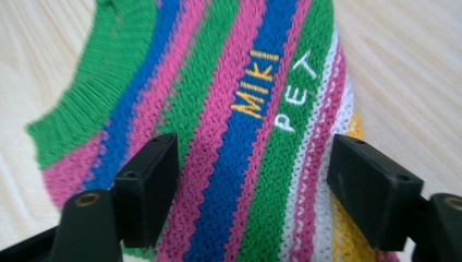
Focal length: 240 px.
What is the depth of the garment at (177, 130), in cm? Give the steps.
True size ≈ 14.3 cm
Endpoints: (28, 130), (360, 130)
Apparent size = 360 - 28 = 332 px
Depth = focal length * true size / apparent size = 240 * 14.3 / 332 = 10.3 cm
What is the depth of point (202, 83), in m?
0.110
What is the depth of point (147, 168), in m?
0.066
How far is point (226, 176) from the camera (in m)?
0.086
